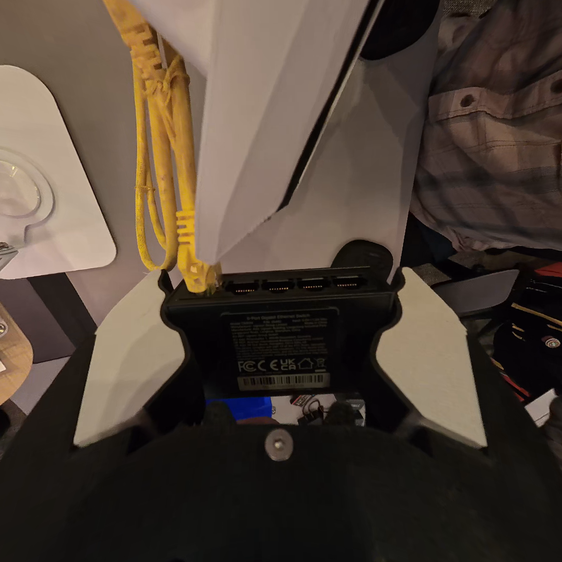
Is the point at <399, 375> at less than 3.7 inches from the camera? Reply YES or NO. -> YES
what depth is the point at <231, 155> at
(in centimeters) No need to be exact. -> About 4 centimeters
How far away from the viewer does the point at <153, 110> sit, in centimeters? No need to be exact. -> About 8 centimeters
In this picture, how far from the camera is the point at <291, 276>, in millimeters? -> About 97 millimeters
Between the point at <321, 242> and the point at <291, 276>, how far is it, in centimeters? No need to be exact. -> About 34 centimeters
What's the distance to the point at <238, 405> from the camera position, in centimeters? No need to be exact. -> About 50 centimeters
